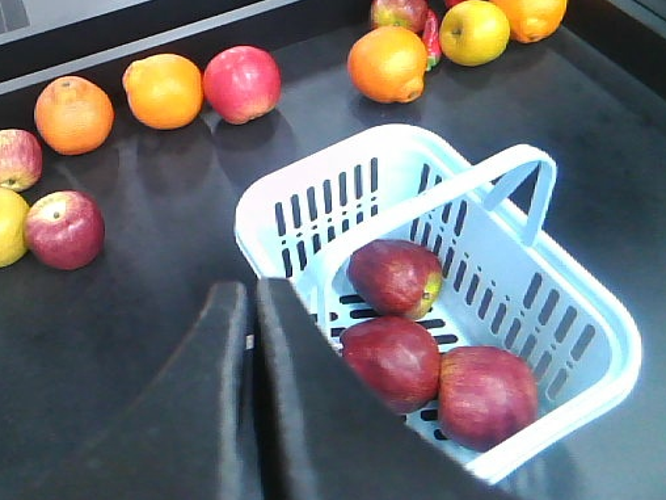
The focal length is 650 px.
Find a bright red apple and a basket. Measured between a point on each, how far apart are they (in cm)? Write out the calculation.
Bright red apple: pixel (64, 222), depth: about 64.8 cm
Basket: pixel (517, 294), depth: about 51.5 cm
Difference in the image plane: about 39.8 cm
Depth difference = 64.8 - 51.5 = 13.3 cm
Total distance = sqrt(difference in the image plane^2 + depth difference^2) = sqrt(39.8^2 + 13.3^2) = 42.0 cm
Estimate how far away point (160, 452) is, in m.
0.07
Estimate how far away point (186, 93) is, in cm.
76.6
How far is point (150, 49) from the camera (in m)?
0.82
